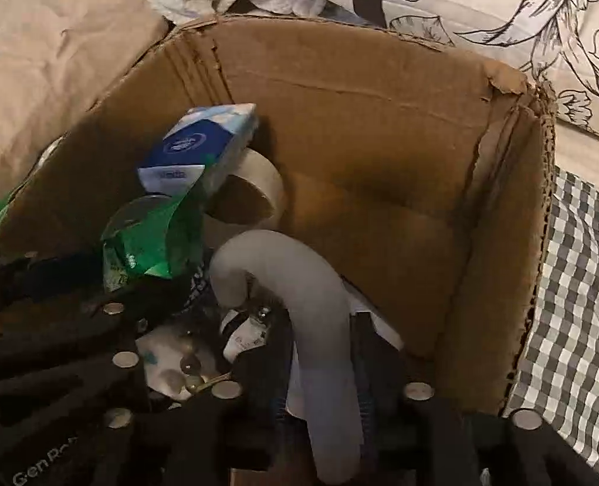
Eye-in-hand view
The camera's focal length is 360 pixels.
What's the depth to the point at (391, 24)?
32.2 centimetres
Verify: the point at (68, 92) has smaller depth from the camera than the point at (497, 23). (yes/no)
no
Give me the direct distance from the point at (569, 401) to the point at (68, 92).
58.8 centimetres
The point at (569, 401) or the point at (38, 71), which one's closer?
the point at (569, 401)
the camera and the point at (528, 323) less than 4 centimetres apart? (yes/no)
no
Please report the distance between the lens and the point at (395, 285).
24.7 centimetres
